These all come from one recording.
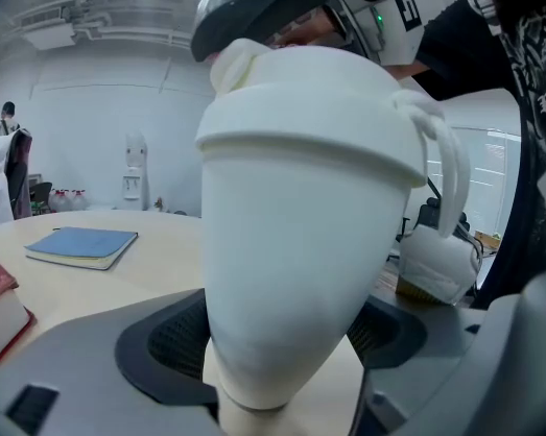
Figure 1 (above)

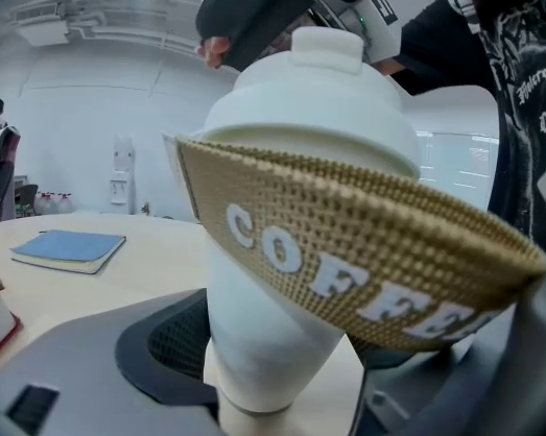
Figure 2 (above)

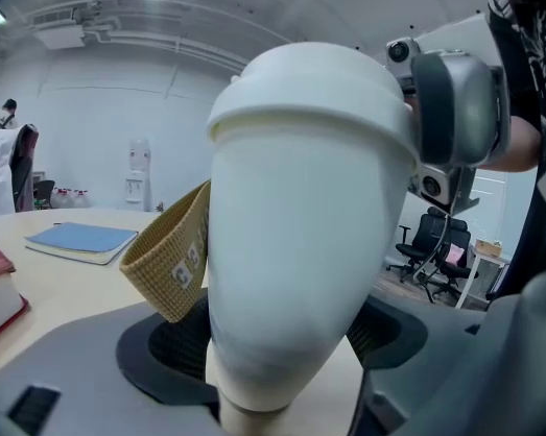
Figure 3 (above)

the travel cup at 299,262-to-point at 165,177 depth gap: 2.147 meters
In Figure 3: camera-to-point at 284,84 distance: 0.046 meters
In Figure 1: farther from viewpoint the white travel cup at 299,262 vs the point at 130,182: the point at 130,182
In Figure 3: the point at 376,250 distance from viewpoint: 0.062 meters
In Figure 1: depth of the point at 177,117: 2.044 meters
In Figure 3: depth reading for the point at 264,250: 0.060 meters
